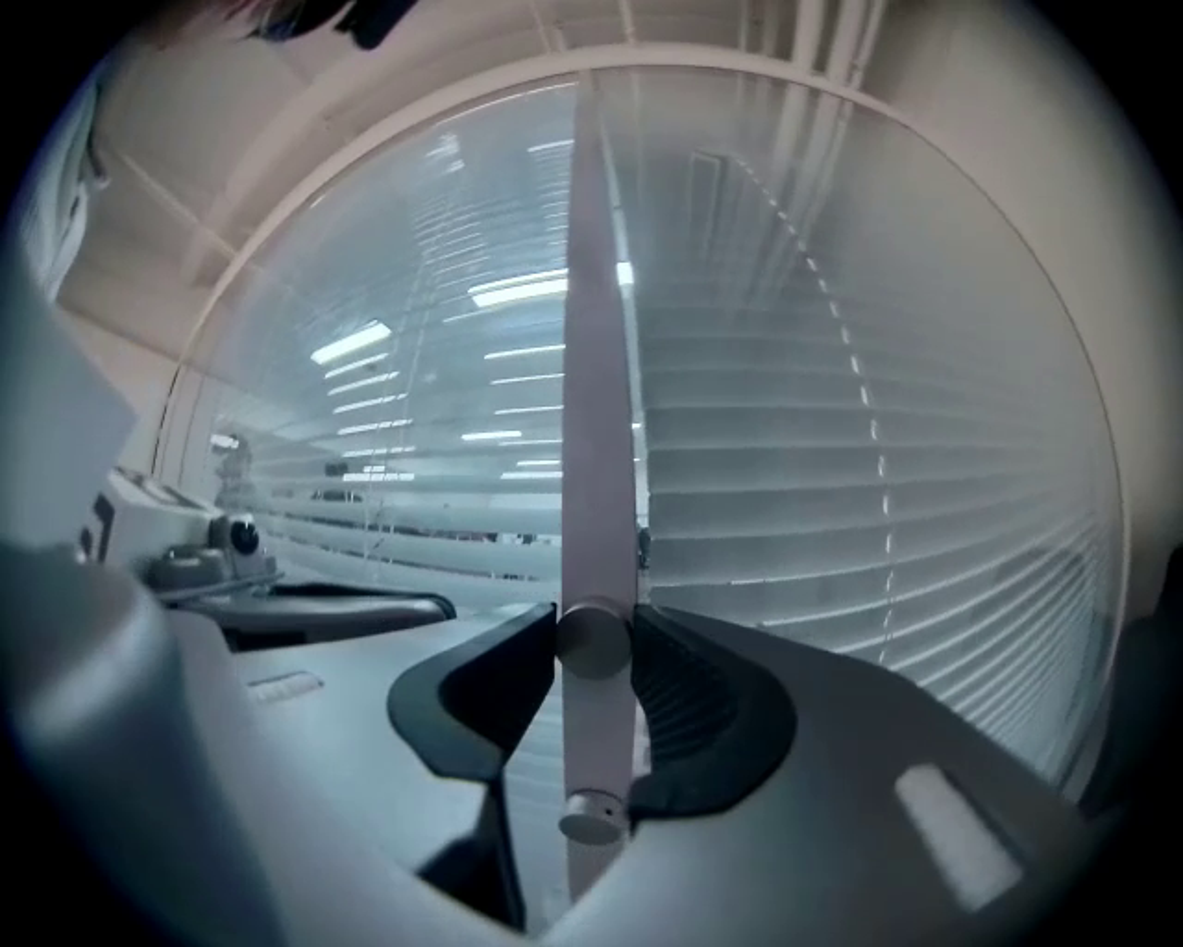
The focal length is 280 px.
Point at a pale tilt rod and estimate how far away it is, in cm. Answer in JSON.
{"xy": [597, 463], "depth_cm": 12.7}
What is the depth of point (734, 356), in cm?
14.8
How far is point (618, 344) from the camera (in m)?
0.133
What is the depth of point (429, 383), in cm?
18.6
